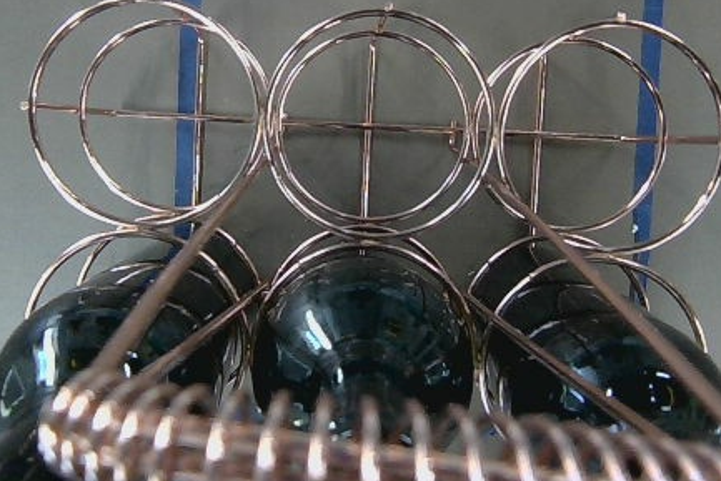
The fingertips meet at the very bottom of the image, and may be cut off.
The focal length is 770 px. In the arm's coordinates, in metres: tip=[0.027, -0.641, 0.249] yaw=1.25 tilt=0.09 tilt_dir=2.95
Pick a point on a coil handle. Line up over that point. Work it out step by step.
Coil handle: pixel (445, 476)
Going straight down, the gripper lands at: (405, 460)
Gap right in the picture ≈ 0.004 m
Gap up in the picture ≈ 0.014 m (as if seen from straight overhead; perspective puts the point's pixel below the landing spot)
Picture right, in the arm's axes = (cos(yaw), sin(yaw)) = (cos(1.25), sin(1.25)) = (0.315, 0.949)
Picture up, in the arm's axes = (-sin(yaw), cos(yaw)) = (-0.949, 0.315)
Move = gap right · picture right + gap up · picture up = 0.004 · (0.315, 0.949) + 0.014 · (-0.949, 0.315) = (-0.012, 0.008) m
New position = tip + move = (0.027, -0.641) + (-0.012, 0.008) = (0.015, -0.633) m
Distance to move = √((-0.012)² + 0.008²) = 0.014 m
Lined up already (within 0.02 m)? 0.014 < 0.02, so yes
